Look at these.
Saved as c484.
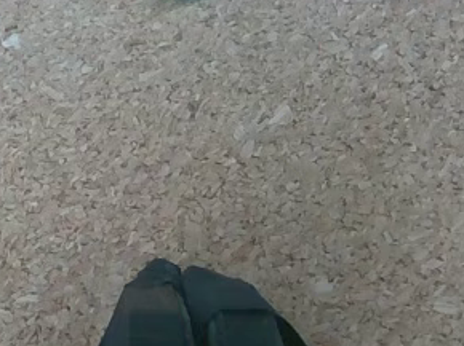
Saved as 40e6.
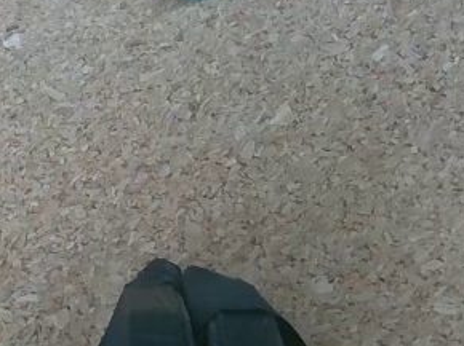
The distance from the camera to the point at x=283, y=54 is 5.3in.
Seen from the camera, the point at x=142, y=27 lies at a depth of 5.5in.
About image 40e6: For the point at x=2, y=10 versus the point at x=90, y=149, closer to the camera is the point at x=90, y=149.
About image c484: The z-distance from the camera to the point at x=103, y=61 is 5.3in.
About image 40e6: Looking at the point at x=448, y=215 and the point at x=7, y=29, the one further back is the point at x=7, y=29.
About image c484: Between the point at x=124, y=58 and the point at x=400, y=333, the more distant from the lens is the point at x=124, y=58.
